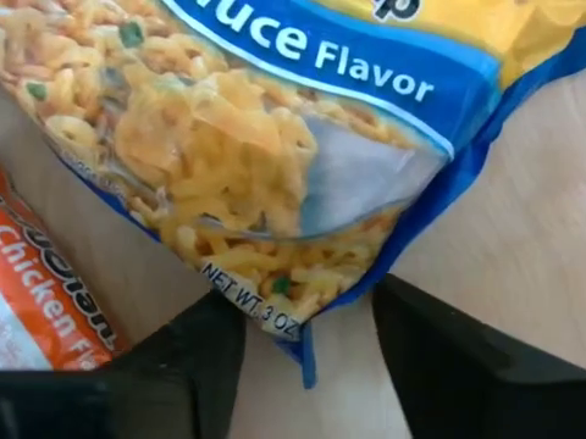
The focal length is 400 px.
<question>Checking: how far is pixel (238, 22) from my camera right now?
A: 3 centimeters
B: 7 centimeters
C: 2 centimeters</question>
<answer>B</answer>
<question>If you measured from the camera, would pixel (436, 253) or the blue-and-yellow packet @ (281, 160) be closer?
A: pixel (436, 253)
B: the blue-and-yellow packet @ (281, 160)</question>
<answer>B</answer>
<question>Tell me which of pixel (454, 85) and pixel (359, 317) is more distant from the lens.
A: pixel (359, 317)
B: pixel (454, 85)</question>
<answer>A</answer>
<question>Please tell me the depth of pixel (289, 111) as seen from the camera.
A: 4 centimeters
B: 7 centimeters
C: 2 centimeters</question>
<answer>B</answer>
<question>In the actual world, pixel (359, 317) is how far from the blue-and-yellow packet @ (281, 160)?
A: 3 centimeters
B: 5 centimeters
C: 2 centimeters
D: 8 centimeters</question>
<answer>B</answer>
